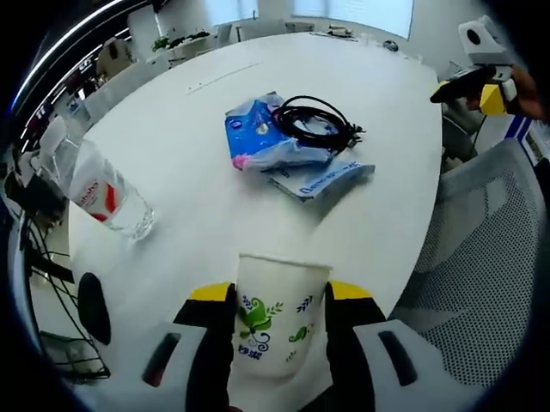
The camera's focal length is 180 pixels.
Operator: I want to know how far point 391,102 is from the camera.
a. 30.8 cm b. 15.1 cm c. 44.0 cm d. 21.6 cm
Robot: a
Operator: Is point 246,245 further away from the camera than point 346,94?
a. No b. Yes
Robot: a
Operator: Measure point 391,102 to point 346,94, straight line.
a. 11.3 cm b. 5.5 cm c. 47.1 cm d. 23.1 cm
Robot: a
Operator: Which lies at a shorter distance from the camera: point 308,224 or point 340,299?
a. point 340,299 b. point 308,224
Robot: a
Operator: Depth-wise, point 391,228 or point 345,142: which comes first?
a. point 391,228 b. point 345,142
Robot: a
